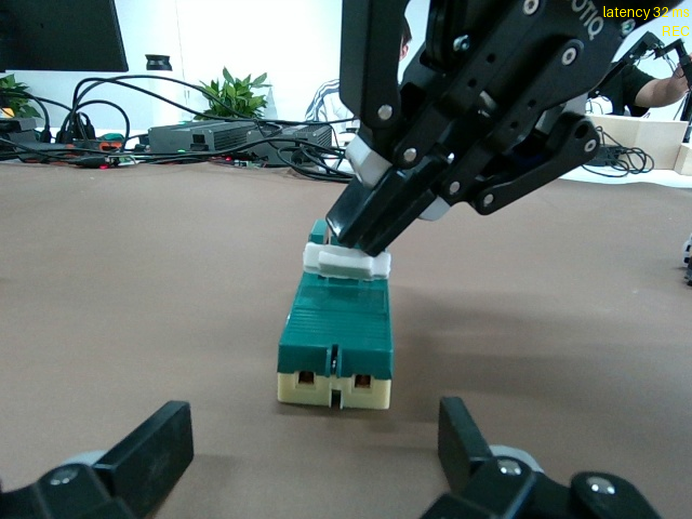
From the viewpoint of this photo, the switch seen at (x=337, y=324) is 17.0 cm away.
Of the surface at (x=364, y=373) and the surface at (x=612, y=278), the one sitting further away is the surface at (x=612, y=278).
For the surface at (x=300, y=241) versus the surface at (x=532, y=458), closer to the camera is the surface at (x=532, y=458).
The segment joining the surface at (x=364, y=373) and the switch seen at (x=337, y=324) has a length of 2.3 cm.
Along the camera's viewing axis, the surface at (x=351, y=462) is 14.1 cm out.
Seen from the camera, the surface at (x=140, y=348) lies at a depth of 20.1 cm.
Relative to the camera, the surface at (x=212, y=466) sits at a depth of 13.9 cm.
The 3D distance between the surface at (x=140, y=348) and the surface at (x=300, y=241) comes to 17.3 cm.
